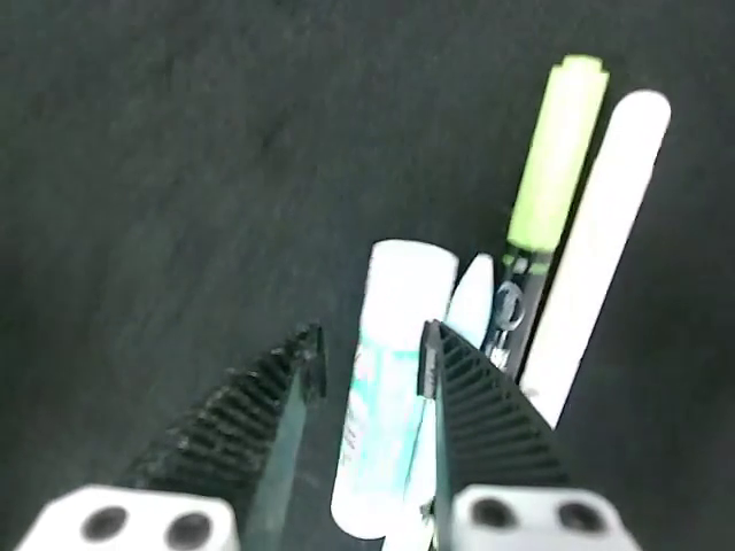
What's the depth to the white pen @ column 597, row 230?
(A) 7.3 centimetres
(B) 18.8 centimetres
(C) 4.5 centimetres
(D) 11.7 centimetres
(D) 11.7 centimetres
What's the depth to point column 60, row 262?
(A) 25.0 centimetres
(B) 47.7 centimetres
(C) 13.1 centimetres
(C) 13.1 centimetres
What's the depth to the pale pen @ column 473, row 293?
(A) 5.7 centimetres
(B) 12.5 centimetres
(C) 2.6 centimetres
(D) 1.2 centimetres
(B) 12.5 centimetres
What's the depth to point column 162, row 142?
(A) 12.0 centimetres
(B) 7.1 centimetres
(C) 4.1 centimetres
(D) 2.4 centimetres
(A) 12.0 centimetres
What's the depth to the green marker @ column 557, row 150?
(A) 11.4 centimetres
(B) 16.4 centimetres
(A) 11.4 centimetres
What's the depth to the glue stick @ column 381, row 402?
(A) 24.5 centimetres
(B) 6.6 centimetres
(C) 12.7 centimetres
(C) 12.7 centimetres
Do you think point column 223, row 457 or point column 678, row 68 is closer to the camera?
(A) point column 223, row 457
(B) point column 678, row 68
(A) point column 223, row 457
